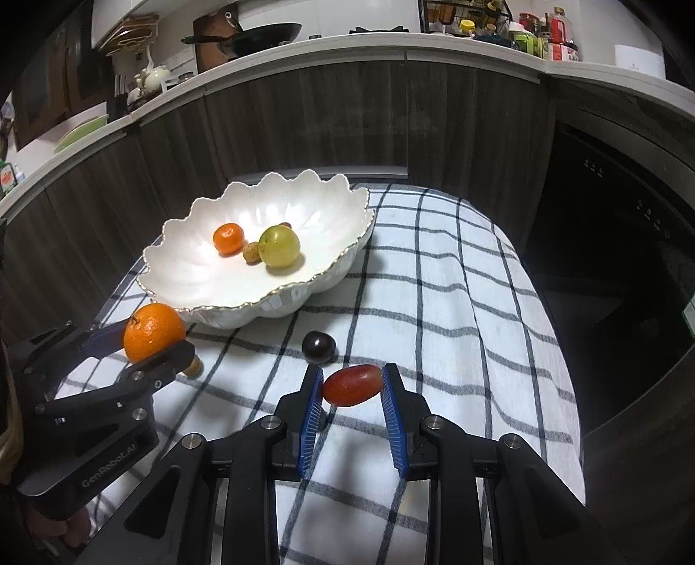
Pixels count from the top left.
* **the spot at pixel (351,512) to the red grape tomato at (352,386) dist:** 10 centimeters.
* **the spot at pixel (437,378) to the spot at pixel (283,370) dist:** 13 centimeters.
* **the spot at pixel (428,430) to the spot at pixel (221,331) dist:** 24 centimeters.
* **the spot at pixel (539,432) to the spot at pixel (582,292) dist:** 77 centimeters.
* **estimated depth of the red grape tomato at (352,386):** 11 centimeters.
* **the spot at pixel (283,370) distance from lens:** 22 centimeters.
